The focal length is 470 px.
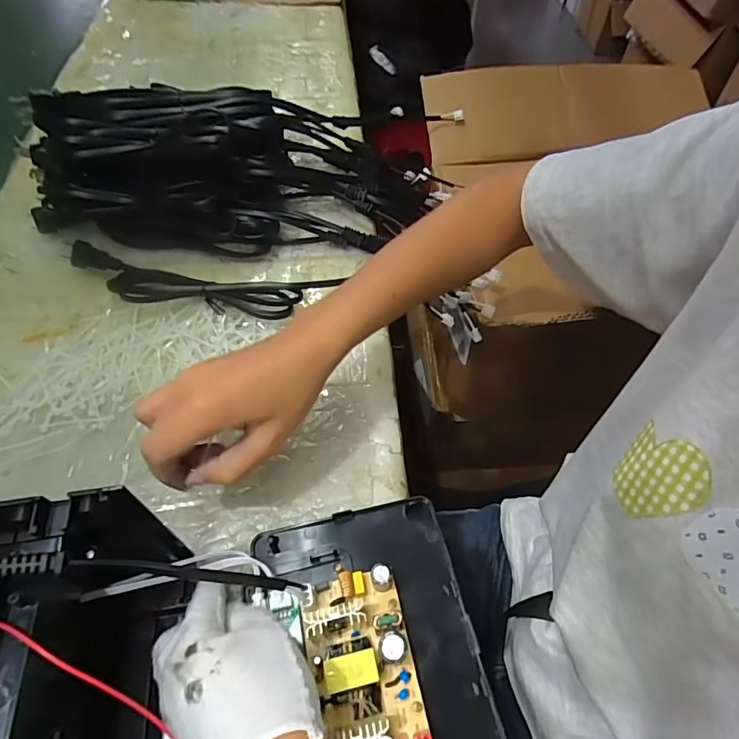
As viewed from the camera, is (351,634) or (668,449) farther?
(351,634)

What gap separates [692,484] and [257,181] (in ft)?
1.54

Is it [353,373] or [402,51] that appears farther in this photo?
[402,51]

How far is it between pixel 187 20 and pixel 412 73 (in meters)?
0.56

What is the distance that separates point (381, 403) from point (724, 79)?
2245 mm

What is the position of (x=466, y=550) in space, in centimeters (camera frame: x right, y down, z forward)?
(10.6, 19.7, 49.9)

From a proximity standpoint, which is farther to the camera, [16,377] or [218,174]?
[218,174]

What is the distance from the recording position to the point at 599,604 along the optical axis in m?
0.29

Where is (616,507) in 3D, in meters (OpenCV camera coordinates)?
(0.147, 0.083, 0.271)

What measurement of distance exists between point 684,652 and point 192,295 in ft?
1.50

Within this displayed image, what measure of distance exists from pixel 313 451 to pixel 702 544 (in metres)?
0.26

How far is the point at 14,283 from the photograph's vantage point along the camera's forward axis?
479 millimetres

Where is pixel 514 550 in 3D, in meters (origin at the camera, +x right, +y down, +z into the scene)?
(0.145, 0.182, 0.457)

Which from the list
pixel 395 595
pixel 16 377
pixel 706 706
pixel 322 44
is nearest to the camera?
pixel 706 706

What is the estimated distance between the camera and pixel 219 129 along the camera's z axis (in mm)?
467

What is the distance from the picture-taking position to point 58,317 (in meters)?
0.46

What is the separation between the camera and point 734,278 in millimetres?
239

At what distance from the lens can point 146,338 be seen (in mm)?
432

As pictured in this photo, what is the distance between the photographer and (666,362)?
282 millimetres

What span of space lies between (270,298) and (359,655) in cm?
31.3

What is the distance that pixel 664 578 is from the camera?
24.3 centimetres

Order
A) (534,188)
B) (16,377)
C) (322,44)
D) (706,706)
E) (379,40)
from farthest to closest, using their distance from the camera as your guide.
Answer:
1. (379,40)
2. (322,44)
3. (16,377)
4. (534,188)
5. (706,706)

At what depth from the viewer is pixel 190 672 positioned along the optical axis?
21.6 centimetres
